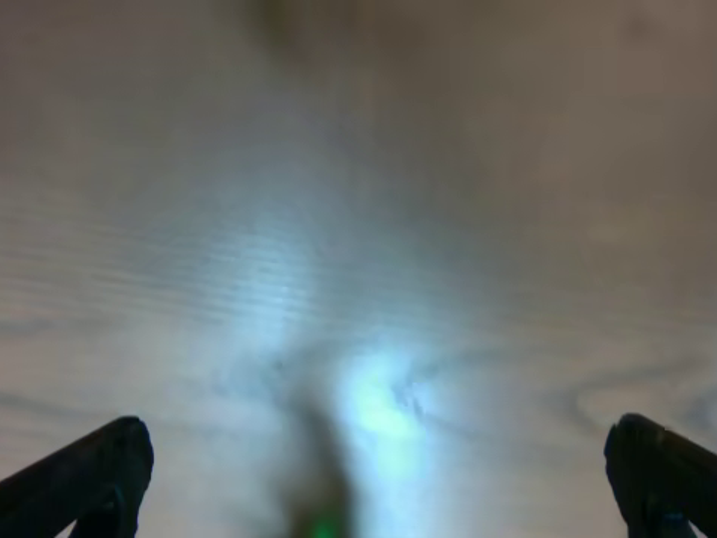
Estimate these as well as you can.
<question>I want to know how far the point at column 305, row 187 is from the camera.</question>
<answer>10.2 inches</answer>
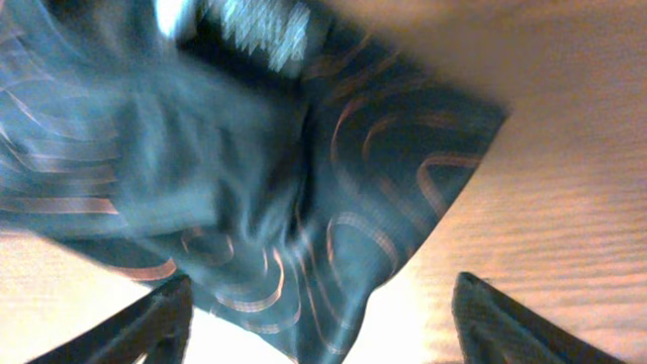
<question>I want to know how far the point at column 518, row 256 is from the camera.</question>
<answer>6.8 inches</answer>
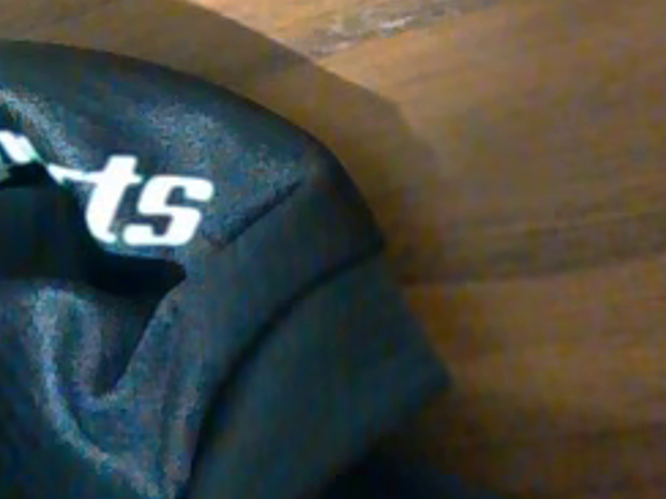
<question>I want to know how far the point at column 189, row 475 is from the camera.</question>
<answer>3.4 inches</answer>
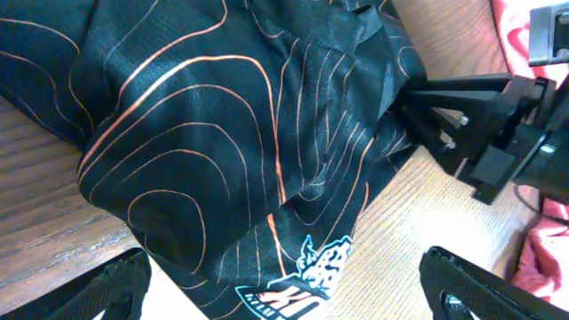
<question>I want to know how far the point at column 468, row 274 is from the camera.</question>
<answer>2.9 inches</answer>
